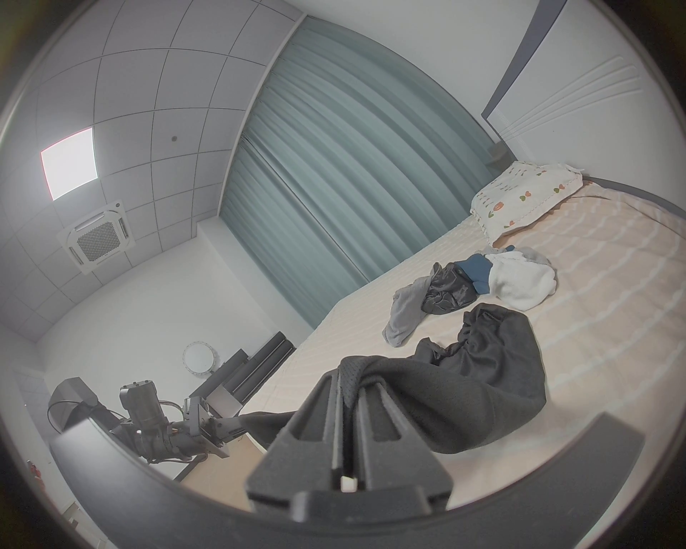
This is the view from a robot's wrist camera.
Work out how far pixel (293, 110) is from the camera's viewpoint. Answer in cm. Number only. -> 148.5
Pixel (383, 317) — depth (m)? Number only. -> 0.836
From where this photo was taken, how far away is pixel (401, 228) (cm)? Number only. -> 160.9
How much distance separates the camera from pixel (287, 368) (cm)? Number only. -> 119.4
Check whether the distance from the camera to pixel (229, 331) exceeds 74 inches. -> Yes.
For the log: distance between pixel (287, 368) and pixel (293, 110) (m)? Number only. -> 2.373
